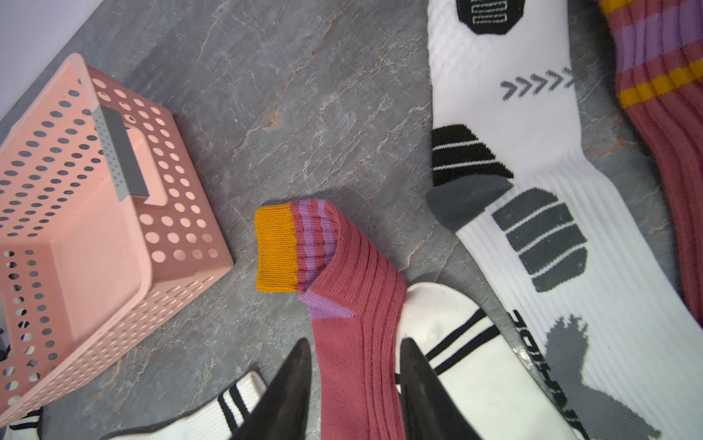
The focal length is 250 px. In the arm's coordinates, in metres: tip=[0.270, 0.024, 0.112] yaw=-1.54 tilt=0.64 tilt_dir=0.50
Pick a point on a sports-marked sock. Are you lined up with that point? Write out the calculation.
Sports-marked sock: pixel (533, 198)
Where the gripper would land if lowered vertically: (393, 301)
Offset right in the picture ≈ 0.087 m
Offset up in the picture ≈ 0.065 m
Picture right, in the arm's axes = (cos(yaw), sin(yaw)) = (cos(-1.54), sin(-1.54)) = (0.031, -1.000)
Picture up, in the arm's axes = (-sin(yaw), cos(yaw)) = (1.000, 0.031)
Move = offset right × picture right + offset up × picture up = 0.087 × (0.031, -1.000) + 0.065 × (1.000, 0.031) = (0.068, -0.085) m
Target = tip + move = (0.270, 0.024) + (0.068, -0.085) = (0.338, -0.061) m
Distance to move = √(0.068² + (-0.085)²) = 0.109 m
Lined up (within 0.02 m)? 0.109 ≥ 0.02, so no
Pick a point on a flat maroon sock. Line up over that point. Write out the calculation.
Flat maroon sock: pixel (353, 290)
Where the gripper would land if lowered vertically: (393, 301)
Offset right in the picture ≈ -0.027 m
Offset up in the picture ≈ 0.008 m
Picture right, in the arm's axes = (cos(yaw), sin(yaw)) = (cos(-1.54), sin(-1.54)) = (0.031, -1.000)
Picture up, in the arm's axes = (-sin(yaw), cos(yaw)) = (1.000, 0.031)
Move = offset right × picture right + offset up × picture up = -0.027 × (0.031, -1.000) + 0.008 × (1.000, 0.031) = (0.007, 0.027) m
Target = tip + move = (0.270, 0.024) + (0.007, 0.027) = (0.277, 0.051) m
Distance to move = √(0.007² + 0.027²) = 0.028 m
Lined up to begin with (within 0.02 m)? 0.028 ≥ 0.02, so no
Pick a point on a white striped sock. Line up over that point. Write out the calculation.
White striped sock: pixel (464, 366)
Where the gripper would land if lowered vertically: (393, 301)
Offset right in the picture ≈ 0.047 m
Offset up in the picture ≈ -0.040 m
Picture right, in the arm's axes = (cos(yaw), sin(yaw)) = (cos(-1.54), sin(-1.54)) = (0.031, -1.000)
Picture up, in the arm's axes = (-sin(yaw), cos(yaw)) = (1.000, 0.031)
Move = offset right × picture right + offset up × picture up = 0.047 × (0.031, -1.000) + (-0.040) × (1.000, 0.031) = (-0.039, -0.048) m
Target = tip + move = (0.270, 0.024) + (-0.039, -0.048) = (0.231, -0.024) m
Distance to move = √((-0.039)² + (-0.048)²) = 0.062 m
Lined up to begin with (within 0.02 m)? 0.062 ≥ 0.02, so no
